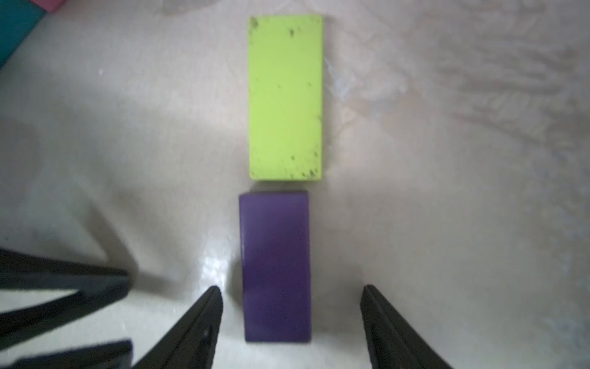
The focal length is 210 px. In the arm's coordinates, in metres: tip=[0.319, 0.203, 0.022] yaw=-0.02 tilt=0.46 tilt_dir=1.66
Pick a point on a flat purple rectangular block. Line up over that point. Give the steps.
Flat purple rectangular block: pixel (275, 265)
Going straight down, the gripper lands at: (292, 301)
Offset right in the image ≈ -0.007 m
Offset up in the image ≈ 0.018 m
Image right, in the arm's axes = (cos(yaw), sin(yaw)) = (cos(-0.02), sin(-0.02)) = (1.000, -0.020)
Image up, in the arm's axes = (-sin(yaw), cos(yaw)) = (0.020, 1.000)
Move = offset right * image right + offset up * image up = -0.007 * (1.000, -0.020) + 0.018 * (0.020, 1.000) = (-0.007, 0.018) m
New position = tip + move = (0.319, 0.203) + (-0.007, 0.018) = (0.312, 0.221) m
Distance to move = sqrt((-0.007)^2 + 0.018^2) = 0.019 m
Lined up already (within 0.02 m)? 0.019 < 0.02, so yes
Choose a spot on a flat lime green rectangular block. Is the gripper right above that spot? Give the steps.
Flat lime green rectangular block: pixel (286, 96)
Going straight down, the gripper lands at: (292, 301)
Offset right in the image ≈ -0.003 m
Offset up in the image ≈ 0.083 m
Image right, in the arm's axes = (cos(yaw), sin(yaw)) = (cos(-0.02), sin(-0.02)) = (1.000, -0.020)
Image up, in the arm's axes = (-sin(yaw), cos(yaw)) = (0.020, 1.000)
Move = offset right * image right + offset up * image up = -0.003 * (1.000, -0.020) + 0.083 * (0.020, 1.000) = (-0.001, 0.083) m
New position = tip + move = (0.319, 0.203) + (-0.001, 0.083) = (0.318, 0.286) m
Distance to move = sqrt((-0.001)^2 + 0.083^2) = 0.083 m
Lined up (within 0.02 m)? 0.083 >= 0.02, so no
